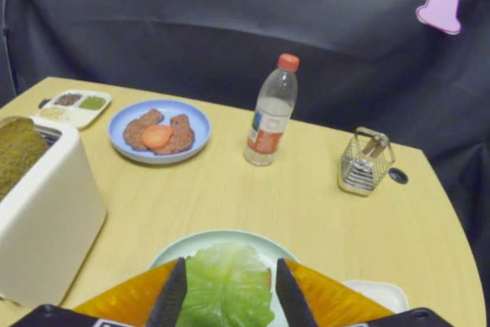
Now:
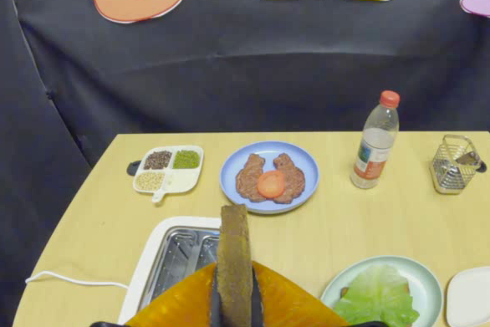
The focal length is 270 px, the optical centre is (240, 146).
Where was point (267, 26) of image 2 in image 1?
[211, 0]
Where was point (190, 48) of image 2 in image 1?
[134, 10]
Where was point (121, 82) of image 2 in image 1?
[67, 31]
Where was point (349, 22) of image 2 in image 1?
[291, 10]
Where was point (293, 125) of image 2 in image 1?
[211, 97]
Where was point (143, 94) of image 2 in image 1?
[82, 46]
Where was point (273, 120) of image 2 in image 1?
[192, 93]
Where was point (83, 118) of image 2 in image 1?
[26, 58]
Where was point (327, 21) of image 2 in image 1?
[270, 5]
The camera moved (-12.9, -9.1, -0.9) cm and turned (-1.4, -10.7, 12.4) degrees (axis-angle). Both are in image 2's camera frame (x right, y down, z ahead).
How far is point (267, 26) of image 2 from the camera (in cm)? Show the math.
Match in image 1: (211, 0)
Lens distortion: too large to triangulate
Depth by eye: about 62.1 cm
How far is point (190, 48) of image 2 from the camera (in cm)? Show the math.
Match in image 1: (134, 10)
Lens distortion: too large to triangulate
Depth by eye: about 66.1 cm
